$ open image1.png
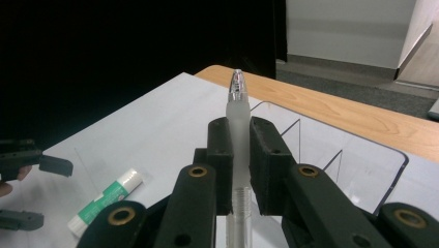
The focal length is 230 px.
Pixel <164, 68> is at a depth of 1105mm.
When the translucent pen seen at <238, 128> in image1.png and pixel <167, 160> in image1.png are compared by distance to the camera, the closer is the translucent pen seen at <238, 128> in image1.png.
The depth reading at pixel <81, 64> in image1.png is 823mm.
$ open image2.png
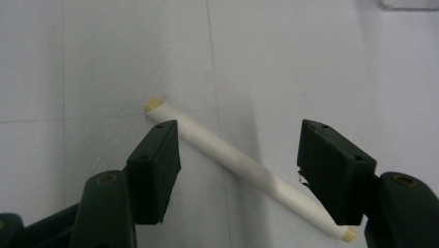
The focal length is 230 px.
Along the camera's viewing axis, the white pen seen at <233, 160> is 143mm out.
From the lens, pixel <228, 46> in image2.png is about 152mm away.
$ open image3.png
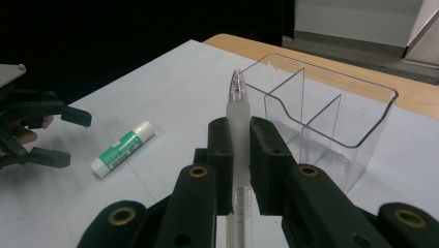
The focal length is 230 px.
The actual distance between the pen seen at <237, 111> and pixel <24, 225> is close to 330mm.
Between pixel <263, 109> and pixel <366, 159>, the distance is 106mm.
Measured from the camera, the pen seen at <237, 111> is 95mm away.
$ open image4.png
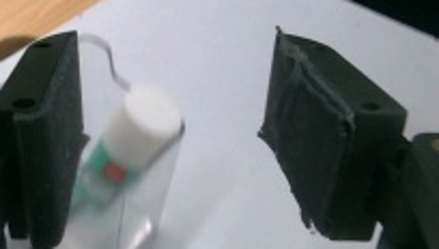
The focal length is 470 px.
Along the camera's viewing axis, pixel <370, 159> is 89mm out.
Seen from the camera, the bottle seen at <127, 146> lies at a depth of 181mm.
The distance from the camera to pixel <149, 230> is 247mm.
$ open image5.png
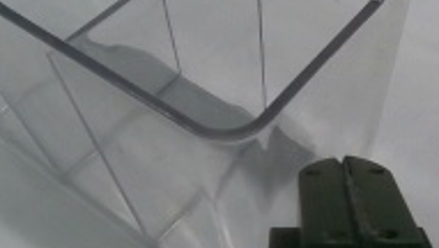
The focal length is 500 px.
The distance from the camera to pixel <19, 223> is 170mm.
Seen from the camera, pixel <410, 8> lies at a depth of 217mm.
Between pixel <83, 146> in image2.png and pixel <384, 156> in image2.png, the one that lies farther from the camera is pixel <384, 156> in image2.png.
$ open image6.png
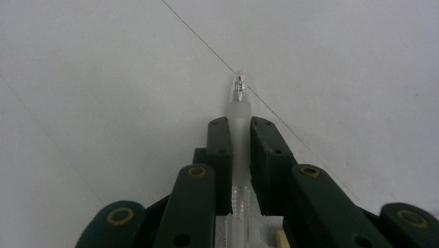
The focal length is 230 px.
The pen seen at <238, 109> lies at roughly 97mm from the camera.
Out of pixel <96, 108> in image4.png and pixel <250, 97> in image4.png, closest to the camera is pixel <96, 108> in image4.png.
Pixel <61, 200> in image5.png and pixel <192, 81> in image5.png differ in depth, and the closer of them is pixel <61, 200> in image5.png.
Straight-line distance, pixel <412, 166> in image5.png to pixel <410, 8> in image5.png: 86mm.
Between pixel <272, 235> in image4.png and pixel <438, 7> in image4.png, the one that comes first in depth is pixel <272, 235> in image4.png.
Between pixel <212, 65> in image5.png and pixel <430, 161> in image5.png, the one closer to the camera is pixel <430, 161> in image5.png.
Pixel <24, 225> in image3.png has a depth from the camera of 273mm.
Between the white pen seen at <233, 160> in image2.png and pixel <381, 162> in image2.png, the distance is 106mm.
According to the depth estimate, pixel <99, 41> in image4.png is 197mm from the camera.
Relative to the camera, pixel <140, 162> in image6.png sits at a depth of 112mm.
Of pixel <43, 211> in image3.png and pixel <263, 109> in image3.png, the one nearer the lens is pixel <263, 109> in image3.png.
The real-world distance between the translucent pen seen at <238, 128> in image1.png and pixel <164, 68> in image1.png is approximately 1082mm.
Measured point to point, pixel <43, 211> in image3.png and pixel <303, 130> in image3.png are 325mm apart.
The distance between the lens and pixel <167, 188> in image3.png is 271mm.
